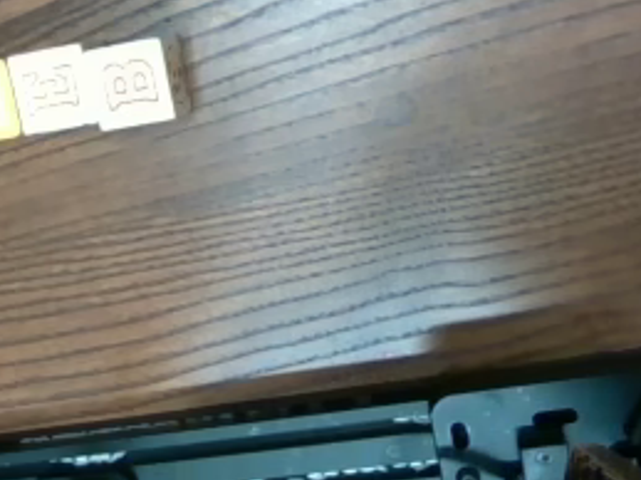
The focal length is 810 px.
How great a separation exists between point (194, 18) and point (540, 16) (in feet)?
0.426

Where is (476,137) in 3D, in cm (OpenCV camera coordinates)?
(5.9, -4.0, 31.1)

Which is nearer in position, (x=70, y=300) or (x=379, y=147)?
(x=379, y=147)

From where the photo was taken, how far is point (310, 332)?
340 mm

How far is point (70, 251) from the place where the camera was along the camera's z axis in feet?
1.112

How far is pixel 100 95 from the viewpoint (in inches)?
11.36

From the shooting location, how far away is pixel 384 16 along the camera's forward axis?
11.85 inches

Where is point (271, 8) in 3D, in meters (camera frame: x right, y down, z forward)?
(-0.019, -0.089, 0.304)

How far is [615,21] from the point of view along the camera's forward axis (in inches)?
11.63

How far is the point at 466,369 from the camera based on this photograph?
33.3 cm

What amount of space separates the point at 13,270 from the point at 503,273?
20.7 centimetres

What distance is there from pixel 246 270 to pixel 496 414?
4.41 inches

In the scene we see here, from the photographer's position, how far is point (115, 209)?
332mm

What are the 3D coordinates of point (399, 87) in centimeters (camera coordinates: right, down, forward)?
(3.0, -5.8, 30.8)

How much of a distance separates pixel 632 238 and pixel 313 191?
123 mm

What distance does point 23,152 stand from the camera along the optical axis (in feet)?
1.078

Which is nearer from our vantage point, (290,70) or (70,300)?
(290,70)

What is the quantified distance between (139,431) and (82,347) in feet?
0.146

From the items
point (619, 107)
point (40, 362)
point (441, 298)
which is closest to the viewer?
point (619, 107)

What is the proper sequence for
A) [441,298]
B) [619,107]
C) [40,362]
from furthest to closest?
1. [40,362]
2. [441,298]
3. [619,107]

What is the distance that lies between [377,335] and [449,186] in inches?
2.69

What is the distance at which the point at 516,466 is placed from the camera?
32.3cm

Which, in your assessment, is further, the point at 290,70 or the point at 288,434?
the point at 288,434
